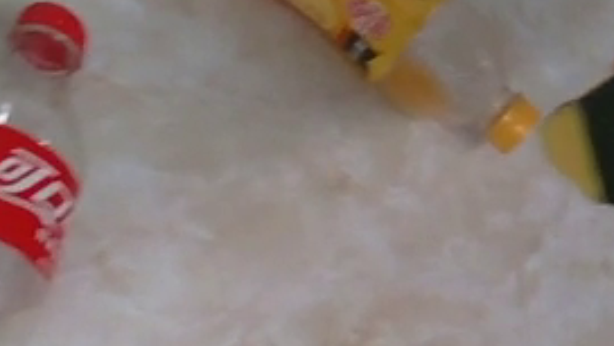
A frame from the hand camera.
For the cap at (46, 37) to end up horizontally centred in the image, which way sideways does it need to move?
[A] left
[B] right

[B] right

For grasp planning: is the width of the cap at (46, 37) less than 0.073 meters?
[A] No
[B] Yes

[B] Yes

